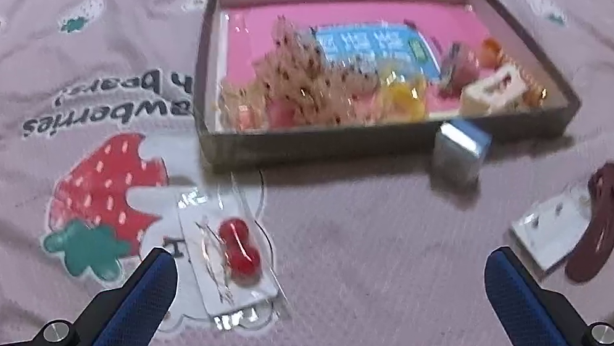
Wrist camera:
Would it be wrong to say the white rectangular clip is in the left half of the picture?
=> yes
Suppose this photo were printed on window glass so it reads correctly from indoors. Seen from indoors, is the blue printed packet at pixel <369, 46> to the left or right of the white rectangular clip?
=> left
